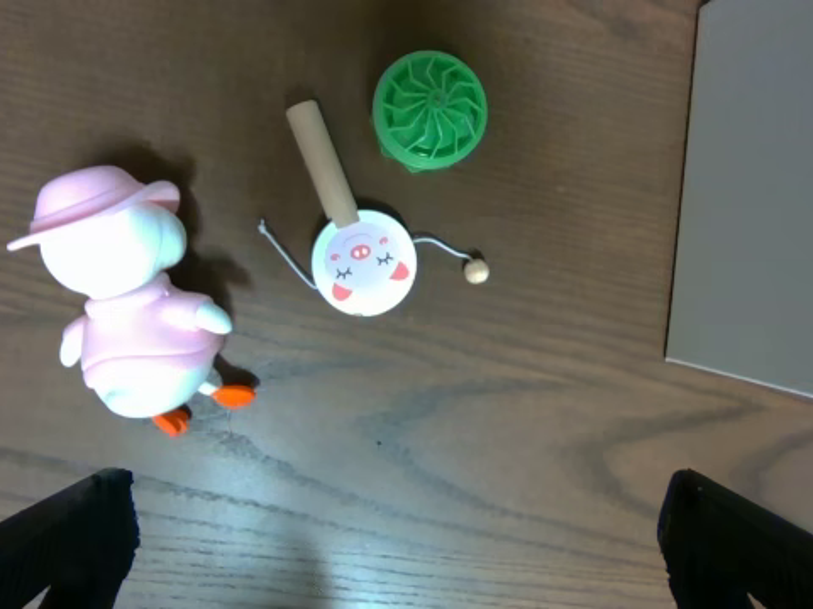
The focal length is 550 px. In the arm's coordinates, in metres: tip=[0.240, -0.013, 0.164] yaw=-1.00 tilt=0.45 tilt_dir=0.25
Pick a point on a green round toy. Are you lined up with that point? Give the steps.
Green round toy: at (429, 112)
Spot straight below the gripper: (332, 361)
Offset right in the image ≈ 0.039 m
Offset up in the image ≈ 0.113 m
Image right, in the arm's axes = (cos(yaw), sin(yaw)) = (cos(-1.00), sin(-1.00)) = (0.540, -0.841)
Image up, in the arm's axes = (-sin(yaw), cos(yaw)) = (0.841, 0.540)
Move = offset right × image right + offset up × image up = 0.039 × (0.540, -0.841) + 0.113 × (0.841, 0.540) = (0.116, 0.028) m
Goal = tip + move = (0.240, -0.013) + (0.116, 0.028) = (0.356, 0.015) m
Distance to move = √(0.116² + 0.028²) = 0.119 m
Lined up (within 0.02 m)? 0.119 ≥ 0.02, so no
